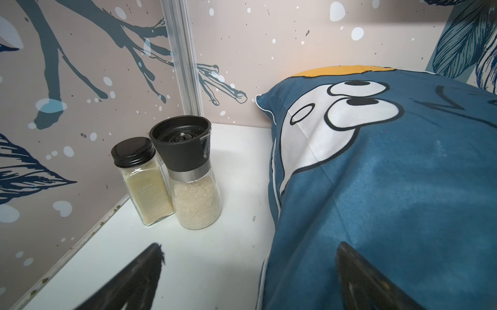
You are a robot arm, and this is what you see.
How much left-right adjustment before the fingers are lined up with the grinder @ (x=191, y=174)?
My estimate is 6.2cm left.

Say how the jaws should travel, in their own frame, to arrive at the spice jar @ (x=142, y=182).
It's 12.1cm left, 3.2cm down and 10.2cm forward.

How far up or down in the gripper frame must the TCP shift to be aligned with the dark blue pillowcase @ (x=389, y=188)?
The dark blue pillowcase @ (x=389, y=188) is 2.3cm up.

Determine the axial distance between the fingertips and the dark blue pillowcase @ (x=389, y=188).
Roughly 2.2cm ahead of the tips.

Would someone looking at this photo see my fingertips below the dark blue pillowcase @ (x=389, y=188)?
Yes.

